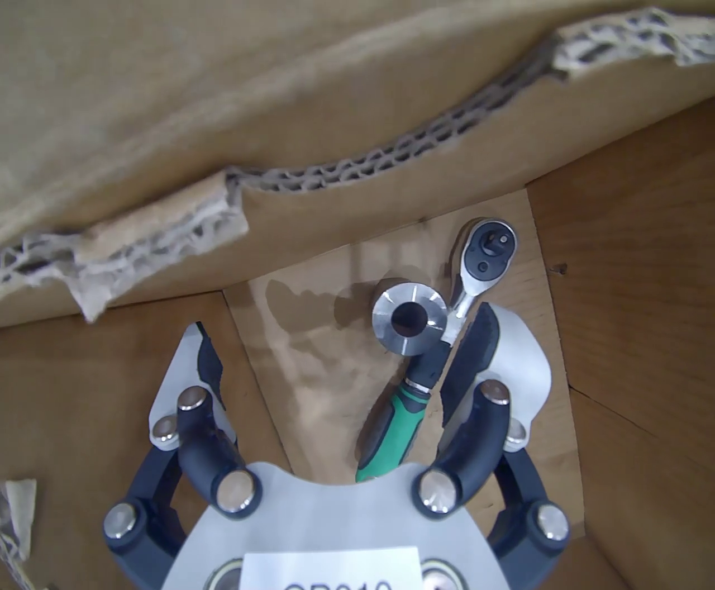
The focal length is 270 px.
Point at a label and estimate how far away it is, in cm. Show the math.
Pixel: (393, 568)
Opposite edges: (242, 568), (420, 568)
Size in pixels = 420 − 242 = 178 px
Actual size ≈ 3.5 cm
Distance = focal length × actual size ÷ size in pixels = 270 × 3.5 ÷ 178 = 5.3 cm
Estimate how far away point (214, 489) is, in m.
0.06
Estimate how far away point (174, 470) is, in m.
0.08
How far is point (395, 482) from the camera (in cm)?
6.3
